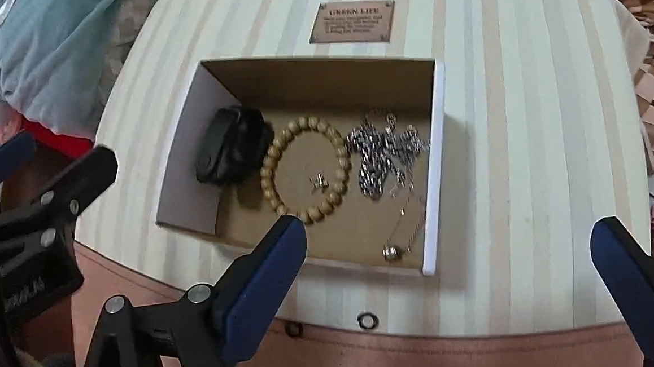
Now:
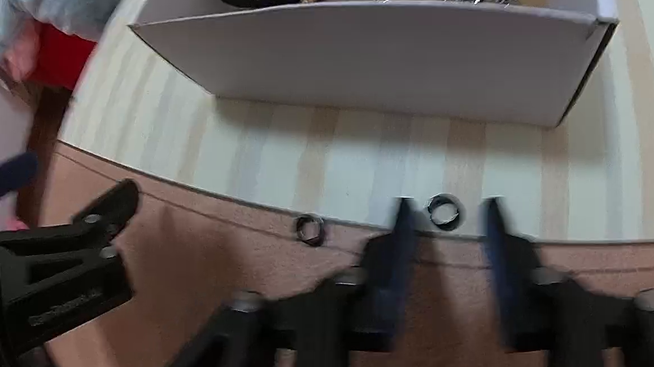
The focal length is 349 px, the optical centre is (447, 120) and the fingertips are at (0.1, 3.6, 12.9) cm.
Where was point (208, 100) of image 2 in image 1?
[208, 239]
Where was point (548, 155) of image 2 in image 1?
[427, 288]
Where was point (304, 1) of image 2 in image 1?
[263, 179]
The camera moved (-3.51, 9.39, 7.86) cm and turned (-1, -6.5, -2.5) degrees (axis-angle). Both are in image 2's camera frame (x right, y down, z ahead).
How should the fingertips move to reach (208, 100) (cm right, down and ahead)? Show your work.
In image 1: (208, 239)
Lens distortion: too large to triangulate
Depth by eye ≈ 16.2 cm
Right of the camera ≈ -13.4 cm
Down from the camera ≈ -1.1 cm
From the fingertips = (right, down, depth) − fingertips = (-13.4, -1.1, 16.2) − (0.1, 3.6, 12.9) = (-13.5, -4.7, 3.3) cm
Between the fingers? no
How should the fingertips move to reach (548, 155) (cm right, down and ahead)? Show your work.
In image 1: (427, 288)
Lens distortion: too large to triangulate
Depth by eye ≈ 13.7 cm
Right of the camera = (x − centre x) × depth ÷ focal length = (548 − 447) × 13.7 ÷ 349 = 4.0 cm
Down from the camera = (y − centre y) × depth ÷ focal length = (155 − 120) × 13.7 ÷ 349 = 1.4 cm
From the fingertips = (right, down, depth) − fingertips = (4.0, 1.4, 13.7) − (0.1, 3.6, 12.9) = (3.9, -2.2, 0.8) cm
Between the fingers? no
